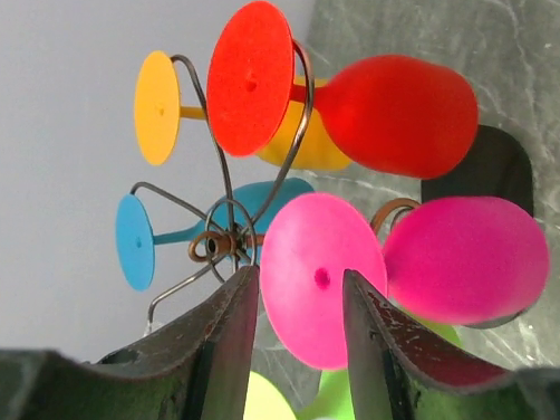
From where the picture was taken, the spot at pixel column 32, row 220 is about 53.8cm away.
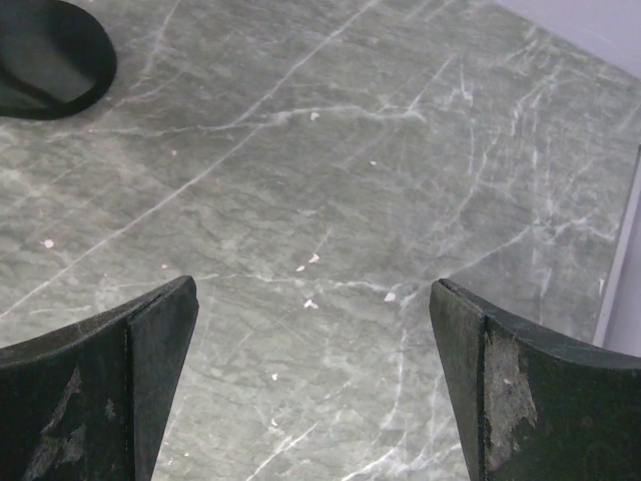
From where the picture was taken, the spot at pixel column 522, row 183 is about 41.3cm away.
